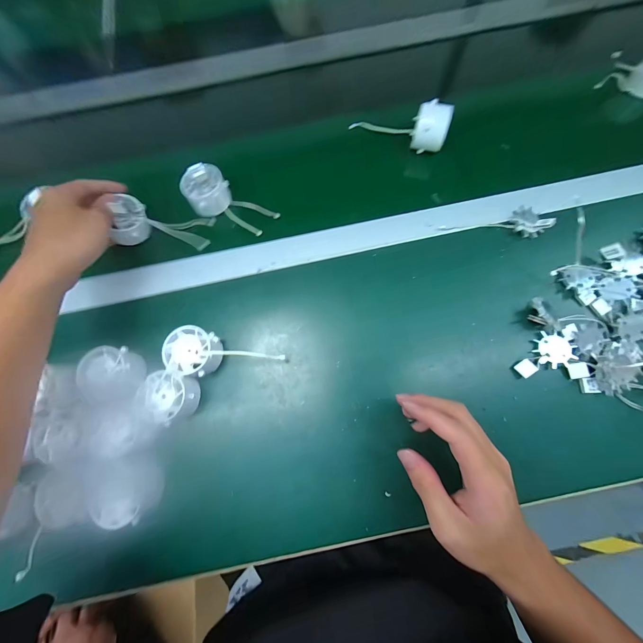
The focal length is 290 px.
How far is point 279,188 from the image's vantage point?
48.9 cm

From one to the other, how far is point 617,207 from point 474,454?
1.460 feet

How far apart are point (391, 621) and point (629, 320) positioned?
37.9 cm

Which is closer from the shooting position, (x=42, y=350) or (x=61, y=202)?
(x=42, y=350)

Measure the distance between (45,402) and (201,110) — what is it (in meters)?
0.840

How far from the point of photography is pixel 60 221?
0.269 metres

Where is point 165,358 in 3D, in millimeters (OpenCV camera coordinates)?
(-159, 37, 292)

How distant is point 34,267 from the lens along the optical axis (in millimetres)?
246

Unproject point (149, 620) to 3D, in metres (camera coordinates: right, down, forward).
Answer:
(-0.311, 0.542, 0.521)

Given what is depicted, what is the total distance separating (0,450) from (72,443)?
0.246 ft

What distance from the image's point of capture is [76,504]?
265 millimetres

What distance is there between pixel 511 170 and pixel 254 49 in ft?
2.547

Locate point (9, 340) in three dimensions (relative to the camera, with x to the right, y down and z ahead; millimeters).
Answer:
(-242, 15, 223)

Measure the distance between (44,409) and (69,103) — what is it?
2.522ft

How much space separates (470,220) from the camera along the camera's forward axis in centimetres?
35.6

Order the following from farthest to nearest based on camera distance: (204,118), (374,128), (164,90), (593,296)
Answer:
(204,118)
(164,90)
(374,128)
(593,296)

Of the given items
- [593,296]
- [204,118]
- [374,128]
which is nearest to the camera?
[593,296]

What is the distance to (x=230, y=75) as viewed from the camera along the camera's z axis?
0.749 m

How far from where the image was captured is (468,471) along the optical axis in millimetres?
209

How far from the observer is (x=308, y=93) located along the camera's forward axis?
0.802 m

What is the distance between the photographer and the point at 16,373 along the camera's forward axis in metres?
0.226

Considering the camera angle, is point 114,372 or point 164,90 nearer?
point 114,372

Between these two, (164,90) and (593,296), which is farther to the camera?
(164,90)
